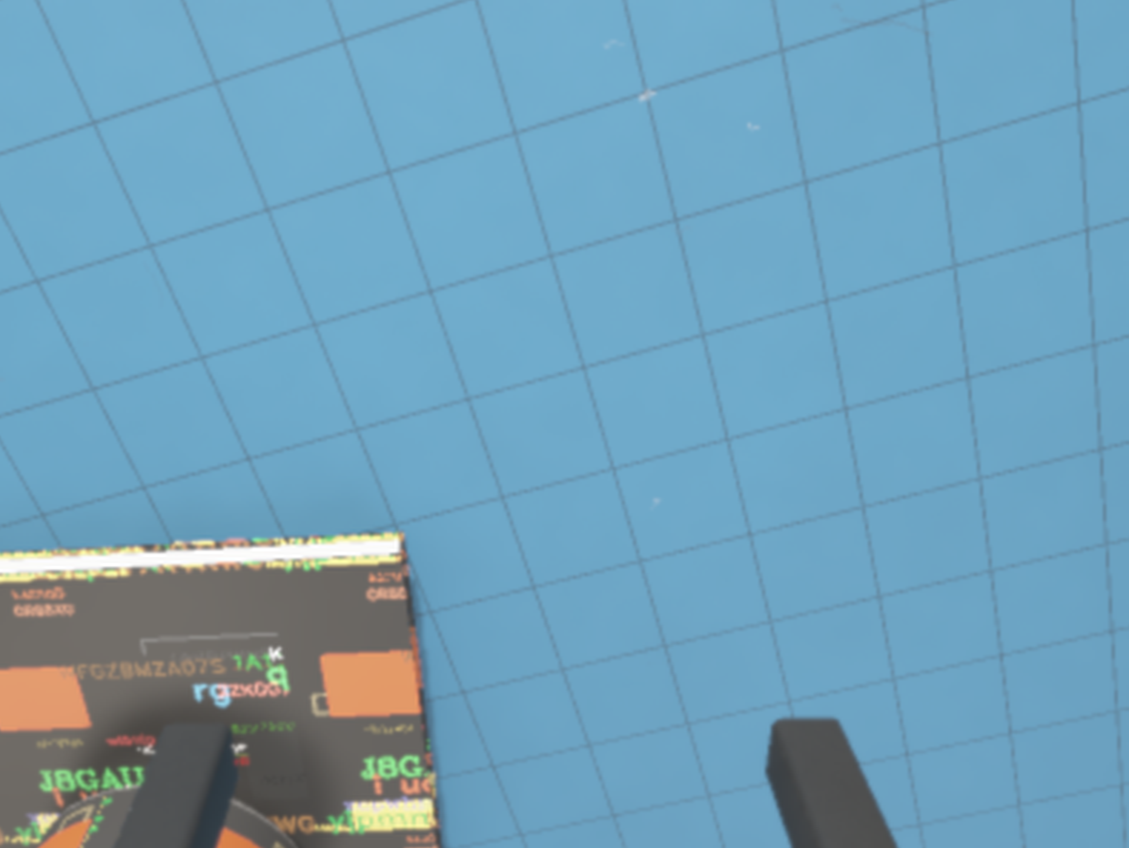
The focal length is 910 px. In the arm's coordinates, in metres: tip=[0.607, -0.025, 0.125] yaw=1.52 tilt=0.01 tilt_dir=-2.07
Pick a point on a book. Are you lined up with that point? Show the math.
Book: at (196, 640)
Spot straight below the gripper: (499, 419)
Error right in the image: about -0.081 m
Error up in the image: about -0.060 m
Image right, in the arm's axes = (cos(yaw), sin(yaw)) = (cos(1.52), sin(1.52)) = (0.051, 0.999)
Image up, in the arm's axes = (-sin(yaw), cos(yaw)) = (-0.999, 0.051)
Move = error right * image right + error up * image up = -0.081 * (0.051, 0.999) + (-0.060) * (-0.999, 0.051) = (0.056, -0.084) m
New position = tip + move = (0.607, -0.025) + (0.056, -0.084) = (0.663, -0.109) m
Distance to move = sqrt(0.056^2 + (-0.084)^2) = 0.101 m
Lined up (within 0.02 m)? 0.101 >= 0.02, so no
